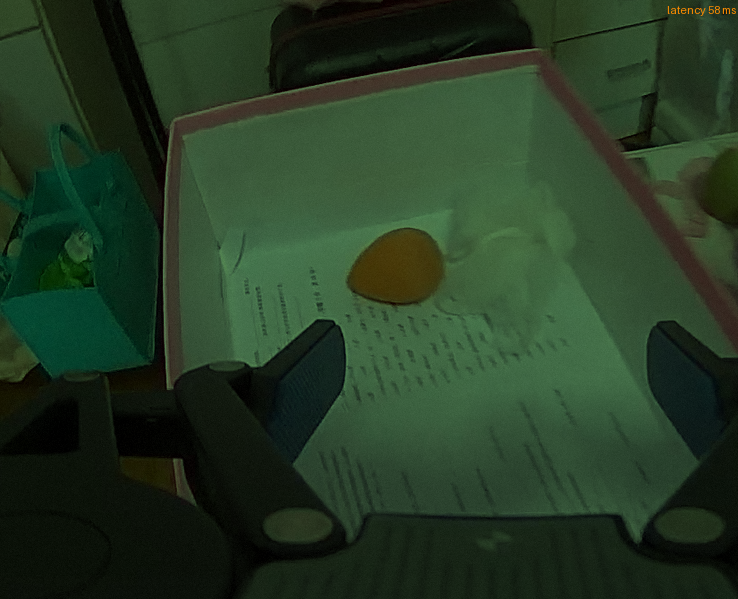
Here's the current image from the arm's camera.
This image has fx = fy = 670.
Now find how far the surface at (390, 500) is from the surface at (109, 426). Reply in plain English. My estimate is 23.5 cm.
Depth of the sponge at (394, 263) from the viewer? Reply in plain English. It's roughly 35.7 cm from the lens.
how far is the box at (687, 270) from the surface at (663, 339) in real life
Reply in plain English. I get 13.3 cm.
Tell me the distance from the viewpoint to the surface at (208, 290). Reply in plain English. About 34.2 cm from the camera.
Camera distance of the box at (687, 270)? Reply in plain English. 24.4 cm or so.
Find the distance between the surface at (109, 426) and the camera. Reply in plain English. 8.7 cm.
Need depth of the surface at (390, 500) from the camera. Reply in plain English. 30.5 cm, roughly.
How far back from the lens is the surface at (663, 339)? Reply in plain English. The depth is 13.0 cm.
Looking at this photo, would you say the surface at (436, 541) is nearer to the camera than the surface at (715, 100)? Yes
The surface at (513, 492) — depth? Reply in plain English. 30.0 cm.
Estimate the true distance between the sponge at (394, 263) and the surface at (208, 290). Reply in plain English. About 9.9 cm apart.
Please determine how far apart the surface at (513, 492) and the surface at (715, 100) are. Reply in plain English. I get 109.1 cm.
